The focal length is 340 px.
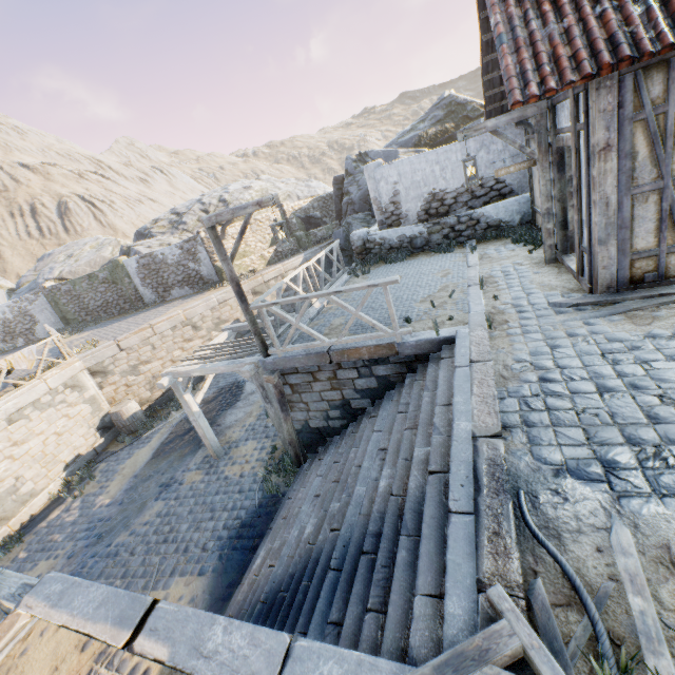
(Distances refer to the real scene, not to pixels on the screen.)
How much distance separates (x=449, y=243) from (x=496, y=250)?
2.16m

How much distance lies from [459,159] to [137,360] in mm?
14359

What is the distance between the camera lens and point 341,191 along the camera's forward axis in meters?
23.7

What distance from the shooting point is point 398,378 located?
6.44 metres

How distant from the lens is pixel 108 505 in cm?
976

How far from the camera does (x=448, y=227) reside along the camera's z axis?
10.9 meters

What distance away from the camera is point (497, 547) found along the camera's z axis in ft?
7.92

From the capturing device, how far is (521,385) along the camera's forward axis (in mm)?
3971

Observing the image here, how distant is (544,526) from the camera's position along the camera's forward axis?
2500mm

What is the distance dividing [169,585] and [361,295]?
7741 mm

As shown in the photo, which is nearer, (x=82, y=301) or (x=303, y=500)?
(x=303, y=500)

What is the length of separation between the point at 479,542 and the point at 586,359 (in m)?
2.78

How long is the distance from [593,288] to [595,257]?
1.80 ft

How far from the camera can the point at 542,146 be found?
624 cm

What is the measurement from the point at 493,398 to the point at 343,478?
284 cm

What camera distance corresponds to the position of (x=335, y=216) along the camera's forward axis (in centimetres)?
2497

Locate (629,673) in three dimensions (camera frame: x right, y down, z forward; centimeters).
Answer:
(146, 168, 169)

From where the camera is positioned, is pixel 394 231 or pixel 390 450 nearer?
pixel 390 450

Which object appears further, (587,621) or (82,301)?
(82,301)

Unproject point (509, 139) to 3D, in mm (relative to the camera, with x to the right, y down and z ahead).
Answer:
(3259, -3738, 6379)

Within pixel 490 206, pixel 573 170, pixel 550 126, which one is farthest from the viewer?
pixel 490 206

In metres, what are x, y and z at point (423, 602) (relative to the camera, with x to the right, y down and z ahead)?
(0.62, 1.92, 2.45)

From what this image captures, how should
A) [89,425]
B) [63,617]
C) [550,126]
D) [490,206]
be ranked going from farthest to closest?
[89,425] > [490,206] > [550,126] > [63,617]
